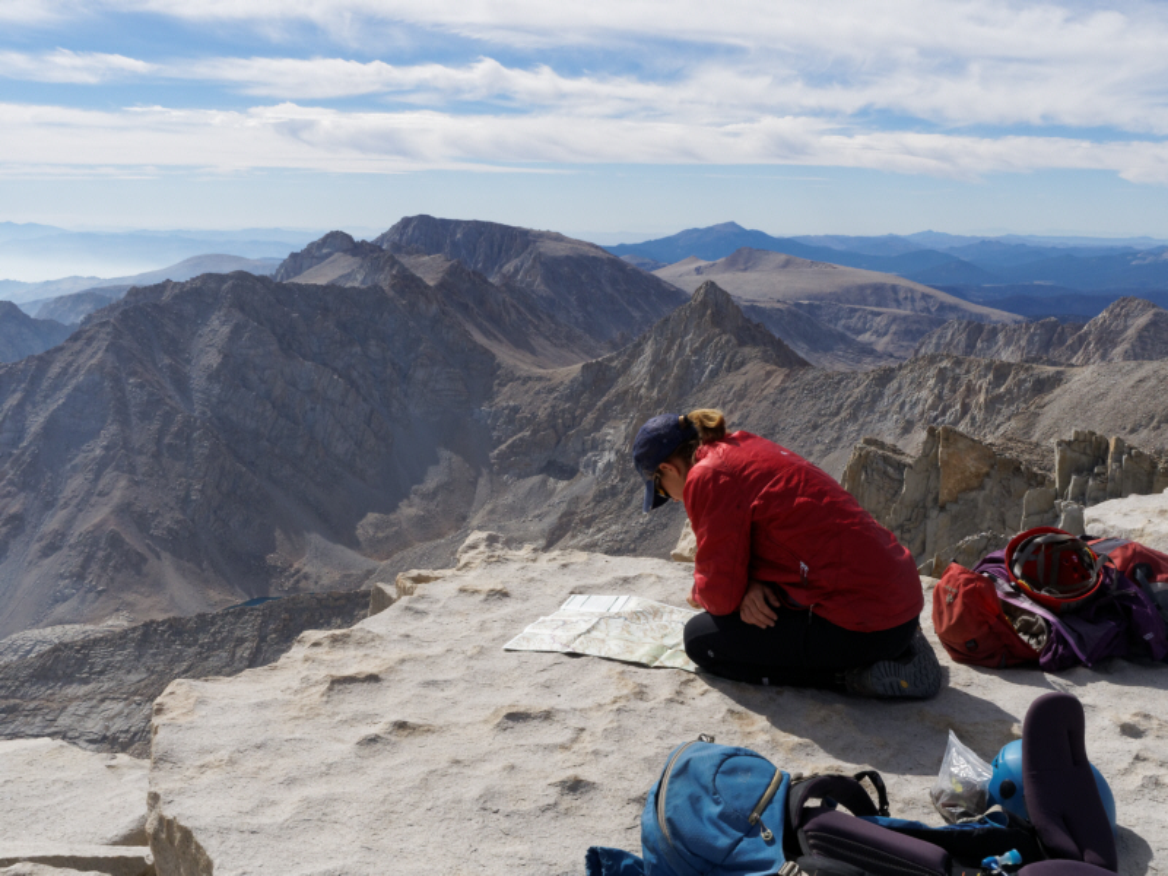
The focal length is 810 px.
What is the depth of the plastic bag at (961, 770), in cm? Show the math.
Opposite edges: (951, 729), (950, 823)
True size ~ 38.6 cm
Size in pixels = sqrt((951 - 950)**2 + (823 - 729)**2) = 94 px
Depth = focal length * true size / size in pixels = 810 * 38.6 / 94 = 332.6 cm
